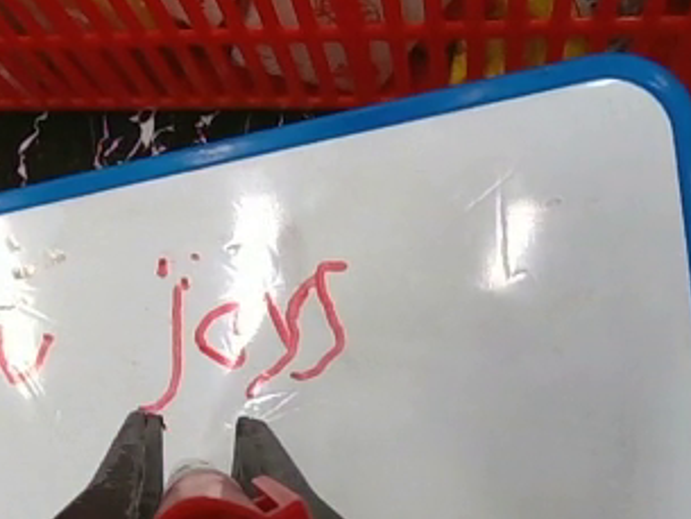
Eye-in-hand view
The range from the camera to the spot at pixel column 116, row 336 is 0.235 m.
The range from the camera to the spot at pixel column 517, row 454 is 0.232 m.
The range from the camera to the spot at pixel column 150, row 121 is 0.435 m.
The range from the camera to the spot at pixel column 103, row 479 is 0.109 m.
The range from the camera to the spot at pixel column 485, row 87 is 0.218 m.
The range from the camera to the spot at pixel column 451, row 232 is 0.224 m.
